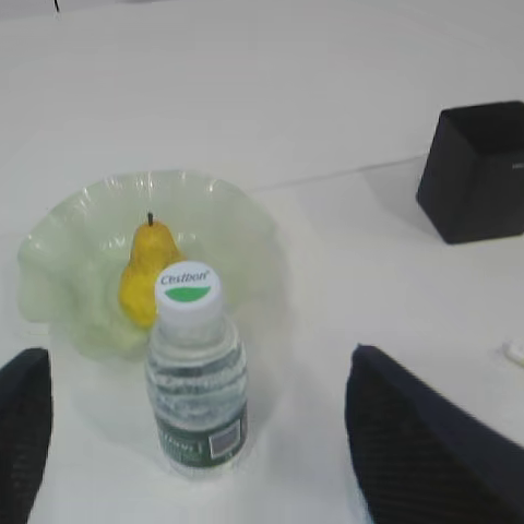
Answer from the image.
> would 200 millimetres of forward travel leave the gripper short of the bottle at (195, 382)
No
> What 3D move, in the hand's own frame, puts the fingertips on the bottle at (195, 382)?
Right by 1 millimetre, down by 94 millimetres, forward by 133 millimetres
